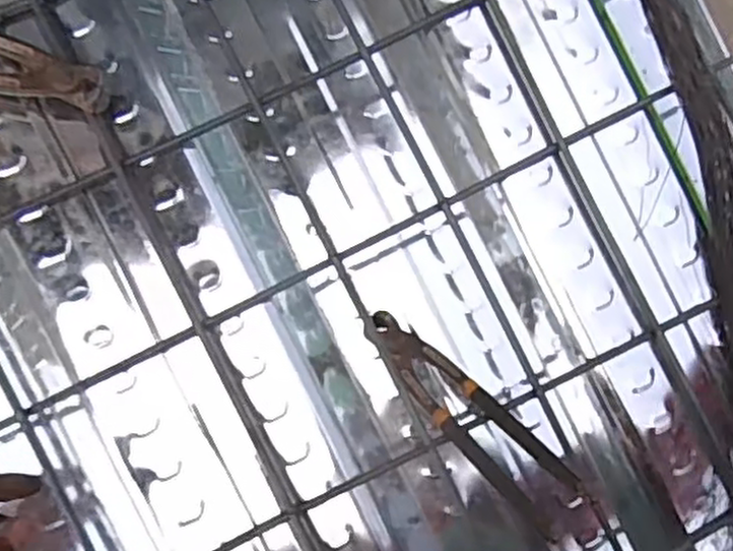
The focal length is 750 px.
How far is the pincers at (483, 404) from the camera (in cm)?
57.1
